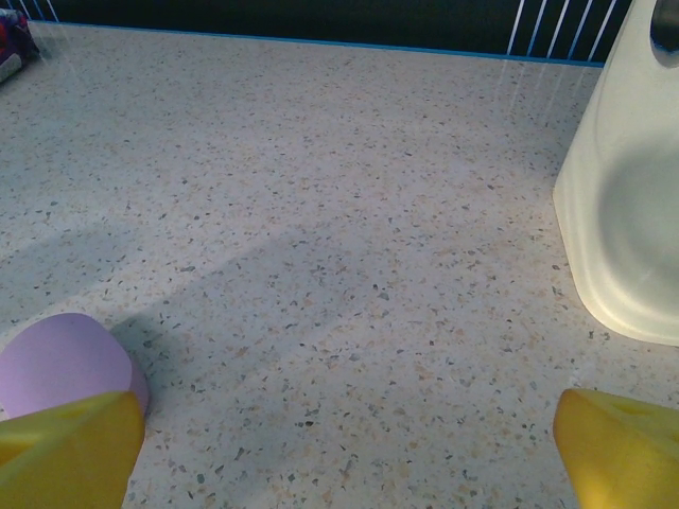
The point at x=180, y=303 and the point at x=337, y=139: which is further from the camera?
The point at x=337, y=139

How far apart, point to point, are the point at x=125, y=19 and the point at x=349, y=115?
13.3 inches

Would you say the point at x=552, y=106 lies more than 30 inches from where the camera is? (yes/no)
No

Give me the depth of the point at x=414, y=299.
7.9 inches

